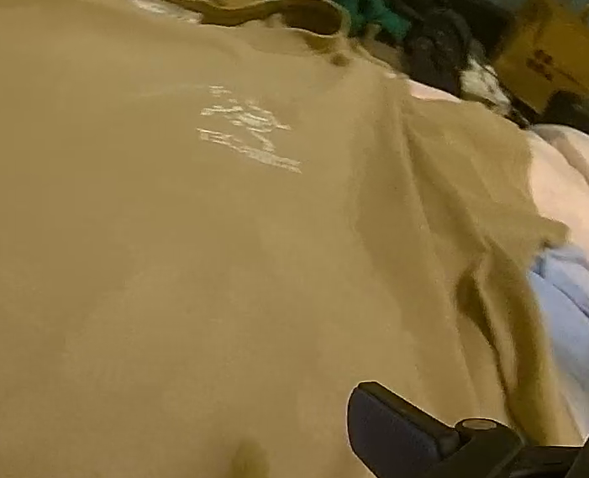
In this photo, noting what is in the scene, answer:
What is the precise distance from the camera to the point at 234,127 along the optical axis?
1.114 feet

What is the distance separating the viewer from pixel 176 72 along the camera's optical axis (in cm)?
35.5

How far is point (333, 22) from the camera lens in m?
0.479

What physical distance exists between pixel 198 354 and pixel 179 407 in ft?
0.082

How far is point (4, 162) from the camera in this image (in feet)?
0.775

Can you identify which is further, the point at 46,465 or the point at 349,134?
the point at 349,134

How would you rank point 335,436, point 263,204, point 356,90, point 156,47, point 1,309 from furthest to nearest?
1. point 356,90
2. point 156,47
3. point 263,204
4. point 335,436
5. point 1,309

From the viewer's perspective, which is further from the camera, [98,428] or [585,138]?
[585,138]

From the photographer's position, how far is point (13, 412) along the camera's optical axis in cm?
16.7

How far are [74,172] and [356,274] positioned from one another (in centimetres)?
13.8

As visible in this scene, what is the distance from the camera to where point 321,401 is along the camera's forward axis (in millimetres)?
234

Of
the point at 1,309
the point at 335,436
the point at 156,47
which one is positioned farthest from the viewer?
the point at 156,47

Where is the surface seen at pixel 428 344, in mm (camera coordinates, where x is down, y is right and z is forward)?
(49, 64, 291)

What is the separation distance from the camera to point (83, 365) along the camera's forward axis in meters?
0.192

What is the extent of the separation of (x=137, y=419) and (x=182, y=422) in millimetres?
16

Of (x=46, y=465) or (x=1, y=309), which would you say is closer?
(x=46, y=465)

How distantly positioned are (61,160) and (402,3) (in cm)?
100.9

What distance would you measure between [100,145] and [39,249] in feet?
0.248

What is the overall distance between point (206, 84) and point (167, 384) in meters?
0.210

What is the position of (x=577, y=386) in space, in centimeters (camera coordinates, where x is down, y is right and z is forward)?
(8.7, 17.8, 35.4)

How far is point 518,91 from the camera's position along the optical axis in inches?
60.35

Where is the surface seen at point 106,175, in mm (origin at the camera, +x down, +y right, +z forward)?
(-28, -81, 263)

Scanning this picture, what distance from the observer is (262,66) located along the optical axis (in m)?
0.411
